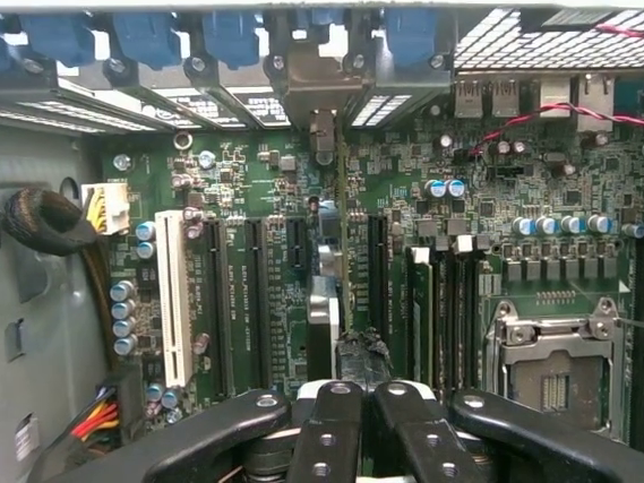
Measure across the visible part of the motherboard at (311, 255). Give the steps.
True size ≈ 27.3 cm
Endpoints: (111, 250), (634, 264)
Apparent size = √((634 − 111)² + (264 − 250)²) = 523 px
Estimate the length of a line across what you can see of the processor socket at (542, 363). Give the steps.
True size ≈ 7.6 cm
Endpoints: (484, 361), (620, 366)
Apparent size = √((620 − 484)² + (366 − 361)²) = 136 px
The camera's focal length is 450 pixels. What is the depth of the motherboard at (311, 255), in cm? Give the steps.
Distance from the camera = focal length × true size / apparent size = 450 × 27.3 / 523 = 23.5 cm
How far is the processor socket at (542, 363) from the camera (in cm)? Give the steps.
Distance from the camera = focal length × true size / apparent size = 450 × 7.6 / 136 = 25.1 cm
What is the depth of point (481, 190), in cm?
22.9
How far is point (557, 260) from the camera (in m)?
0.23
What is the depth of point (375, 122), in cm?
20.2
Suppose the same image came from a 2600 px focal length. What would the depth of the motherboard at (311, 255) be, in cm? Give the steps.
Distance from the camera = focal length × true size / apparent size = 2600 × 27.3 / 523 = 135.7 cm
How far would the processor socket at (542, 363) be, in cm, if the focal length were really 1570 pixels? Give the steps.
Distance from the camera = focal length × true size / apparent size = 1570 × 7.6 / 136 = 87.7 cm
